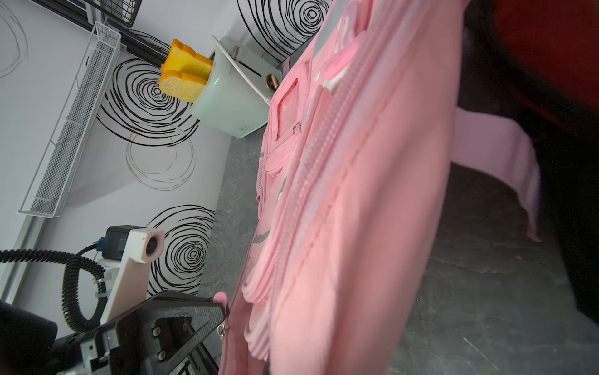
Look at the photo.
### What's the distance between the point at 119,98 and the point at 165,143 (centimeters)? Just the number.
14.5

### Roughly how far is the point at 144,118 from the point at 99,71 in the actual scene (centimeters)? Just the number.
13.2

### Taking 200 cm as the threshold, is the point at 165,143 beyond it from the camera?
no

